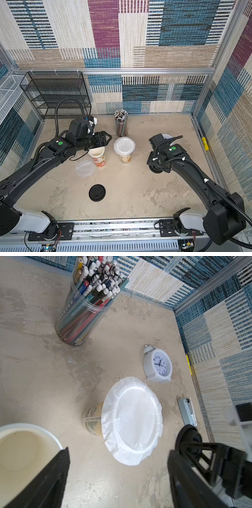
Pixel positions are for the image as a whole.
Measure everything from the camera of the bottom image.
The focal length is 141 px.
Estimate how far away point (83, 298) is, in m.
0.236
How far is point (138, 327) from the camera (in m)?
0.525
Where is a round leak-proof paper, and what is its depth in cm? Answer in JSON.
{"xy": [132, 422], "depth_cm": 20.1}
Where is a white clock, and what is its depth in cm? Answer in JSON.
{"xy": [158, 365], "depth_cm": 49.5}
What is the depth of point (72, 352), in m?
0.359
